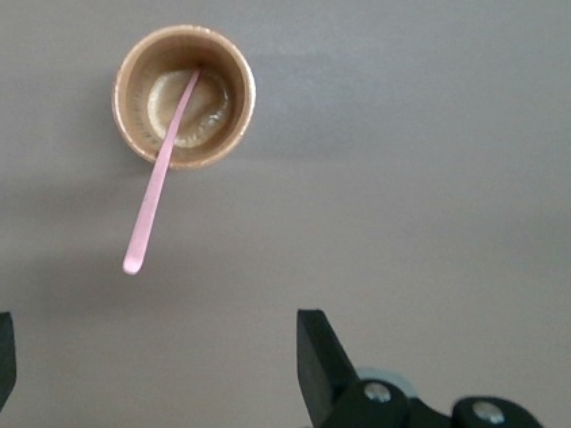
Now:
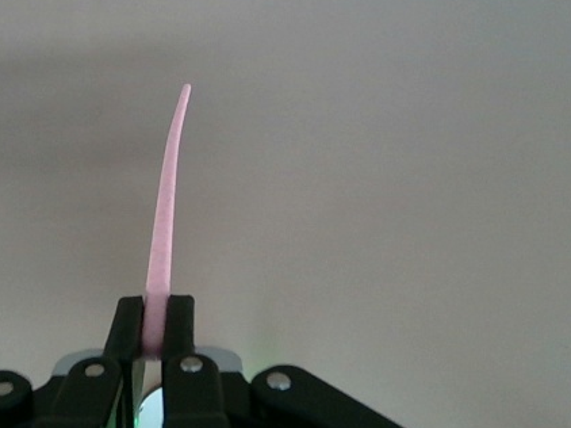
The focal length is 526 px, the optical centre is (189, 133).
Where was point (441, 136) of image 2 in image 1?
[560, 405]
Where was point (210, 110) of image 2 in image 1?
[223, 364]
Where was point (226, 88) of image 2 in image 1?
[246, 333]
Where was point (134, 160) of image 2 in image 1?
out of view
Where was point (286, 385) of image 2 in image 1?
on the gripper
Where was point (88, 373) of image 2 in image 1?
on the gripper
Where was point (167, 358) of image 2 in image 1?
on the gripper
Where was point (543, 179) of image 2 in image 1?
out of view
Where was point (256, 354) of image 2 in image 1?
out of view
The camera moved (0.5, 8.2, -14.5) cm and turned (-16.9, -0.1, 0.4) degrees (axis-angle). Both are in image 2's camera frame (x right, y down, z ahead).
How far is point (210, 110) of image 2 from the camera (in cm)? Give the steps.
Same point in image 1: (223, 364)
Lens distortion: small
Corrected for the turn = (223, 364) rotated by (16.9, 0.1, -0.4) degrees = (222, 196)
Shift in y = 196 - 110 = 86 px
Pixels from centre = 196 - 133 = 63 px
Depth = (focal length * move down - pixels from centre * move ahead) / shift = (526 * 8.2 - 63 * (-14.5)) / 86 = (4313.2 - (-913.5)) / 86 = 5226.7 / 86 = 60.8 cm
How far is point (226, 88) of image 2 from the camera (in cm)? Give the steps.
Same point in image 1: (246, 333)
Lens distortion: small
Corrected for the turn = (246, 333) rotated by (16.9, 0.1, -0.4) degrees = (244, 169)
Shift in y = 169 - 88 = 81 px
Pixels from centre = 169 - 133 = 36 px
Depth = (focal length * move down - pixels from centre * move ahead) / shift = (526 * 8.2 - 36 * (-14.5)) / 81 = (4313.2 - (-522)) / 81 = 4835.2 / 81 = 59.7 cm
